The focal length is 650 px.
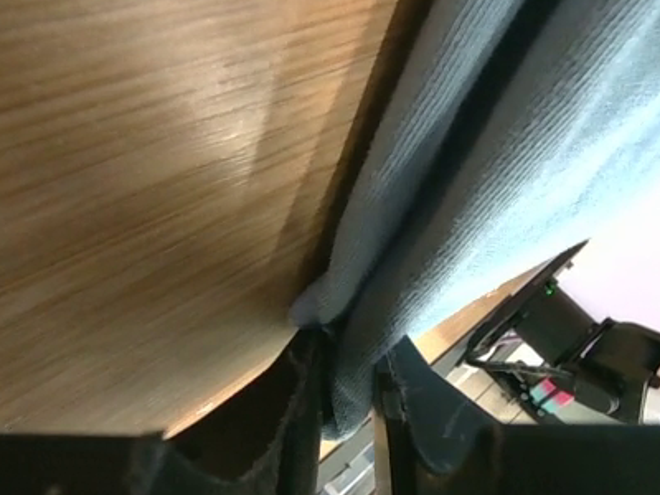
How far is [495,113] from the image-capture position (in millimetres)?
94

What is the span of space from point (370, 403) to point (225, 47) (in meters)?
0.096

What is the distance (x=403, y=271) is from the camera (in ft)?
0.377

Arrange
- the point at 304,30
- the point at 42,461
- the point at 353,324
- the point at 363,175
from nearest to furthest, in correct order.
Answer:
the point at 42,461
the point at 304,30
the point at 363,175
the point at 353,324

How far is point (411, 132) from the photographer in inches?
3.55

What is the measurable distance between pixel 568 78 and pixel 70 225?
0.212ft

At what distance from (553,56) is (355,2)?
32 millimetres

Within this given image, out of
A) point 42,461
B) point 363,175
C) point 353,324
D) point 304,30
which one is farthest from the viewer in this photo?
point 353,324

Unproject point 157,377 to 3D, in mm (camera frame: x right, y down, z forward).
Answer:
(-27, 21, 105)

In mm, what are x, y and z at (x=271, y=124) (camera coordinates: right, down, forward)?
(-7, -14, 73)

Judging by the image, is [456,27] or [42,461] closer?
[42,461]

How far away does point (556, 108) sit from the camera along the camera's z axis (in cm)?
8.9

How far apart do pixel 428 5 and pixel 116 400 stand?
0.236ft

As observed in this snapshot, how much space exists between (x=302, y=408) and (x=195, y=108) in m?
0.050

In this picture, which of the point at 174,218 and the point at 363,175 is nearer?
the point at 174,218

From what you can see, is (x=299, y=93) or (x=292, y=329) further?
(x=292, y=329)

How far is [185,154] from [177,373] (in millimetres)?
55

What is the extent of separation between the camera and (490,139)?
9.6 centimetres

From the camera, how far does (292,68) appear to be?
6.8cm

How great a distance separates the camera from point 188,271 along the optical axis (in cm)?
8.6

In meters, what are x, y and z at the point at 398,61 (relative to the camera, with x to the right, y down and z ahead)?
(0.009, -0.024, 0.084)

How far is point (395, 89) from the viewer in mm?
90

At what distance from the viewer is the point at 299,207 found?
96 mm
